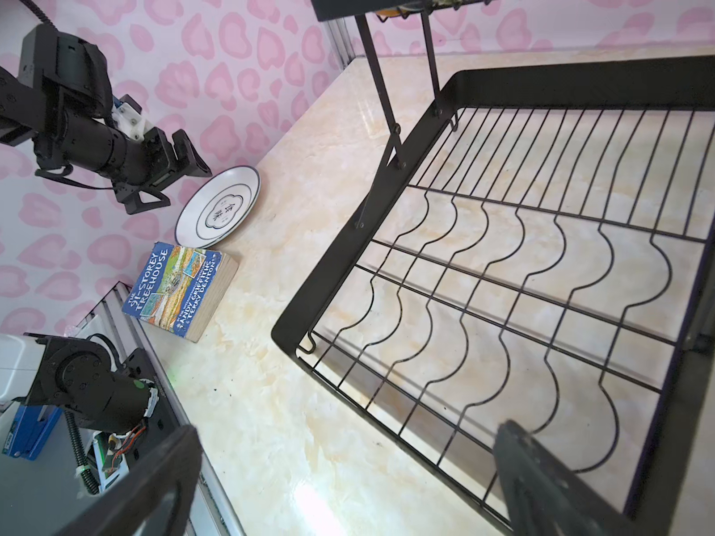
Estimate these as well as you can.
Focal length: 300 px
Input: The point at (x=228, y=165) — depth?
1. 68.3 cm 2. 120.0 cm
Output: 1.
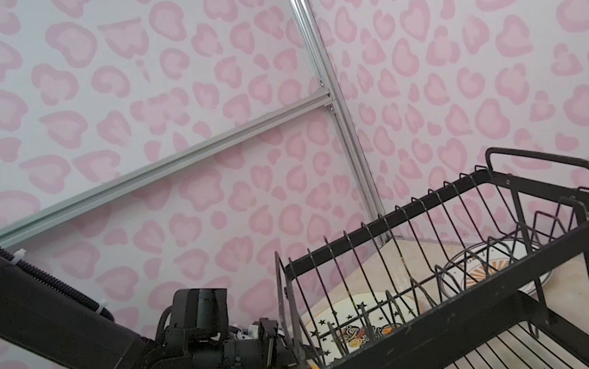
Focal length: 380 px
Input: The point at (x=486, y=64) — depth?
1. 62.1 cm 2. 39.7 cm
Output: 1.
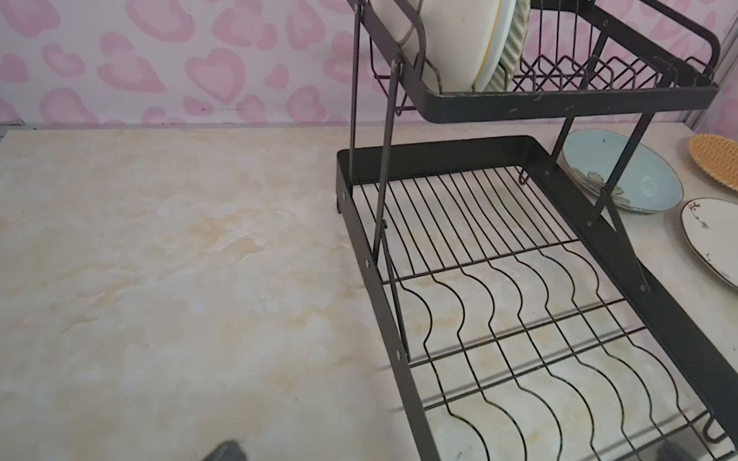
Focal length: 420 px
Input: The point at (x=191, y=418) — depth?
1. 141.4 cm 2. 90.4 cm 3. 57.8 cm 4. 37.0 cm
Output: 4.
